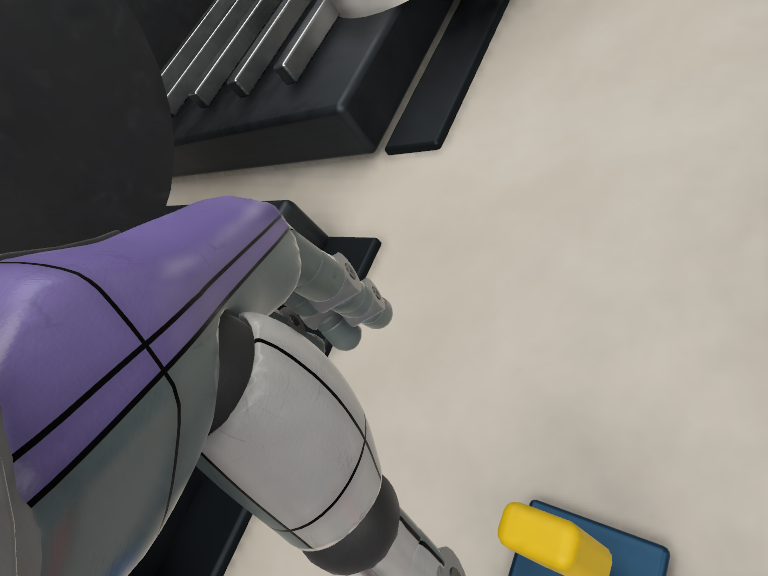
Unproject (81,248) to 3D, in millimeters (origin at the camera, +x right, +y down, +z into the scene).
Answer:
(-46, -6, 80)

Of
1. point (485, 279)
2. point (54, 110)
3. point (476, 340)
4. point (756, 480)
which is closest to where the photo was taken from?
point (756, 480)

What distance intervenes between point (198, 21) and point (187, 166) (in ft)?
1.146

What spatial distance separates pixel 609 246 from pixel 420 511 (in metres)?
0.242

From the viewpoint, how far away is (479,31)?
65.2 centimetres

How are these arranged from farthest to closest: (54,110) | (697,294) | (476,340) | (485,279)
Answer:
(54,110) > (485,279) > (476,340) > (697,294)

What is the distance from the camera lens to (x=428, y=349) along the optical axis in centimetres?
44.6

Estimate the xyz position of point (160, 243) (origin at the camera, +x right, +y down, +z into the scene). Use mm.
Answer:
(-38, -8, 89)

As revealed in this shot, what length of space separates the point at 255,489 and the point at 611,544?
274mm

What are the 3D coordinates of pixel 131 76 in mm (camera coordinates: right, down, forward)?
(-259, -217, 539)

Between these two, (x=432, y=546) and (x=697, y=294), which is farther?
(x=697, y=294)

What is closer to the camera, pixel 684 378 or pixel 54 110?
pixel 684 378

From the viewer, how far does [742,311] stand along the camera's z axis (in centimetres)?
32.8

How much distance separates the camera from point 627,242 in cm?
39.7

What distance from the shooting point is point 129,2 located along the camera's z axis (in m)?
0.982

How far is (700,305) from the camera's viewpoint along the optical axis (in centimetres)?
34.3

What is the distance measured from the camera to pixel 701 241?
0.366 meters

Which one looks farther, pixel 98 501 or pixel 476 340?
pixel 476 340

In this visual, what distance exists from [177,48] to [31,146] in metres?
0.691

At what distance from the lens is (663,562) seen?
277 millimetres

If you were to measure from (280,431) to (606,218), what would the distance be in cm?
39.1

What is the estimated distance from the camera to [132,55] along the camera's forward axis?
21.23 inches

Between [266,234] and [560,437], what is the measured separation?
0.291 metres
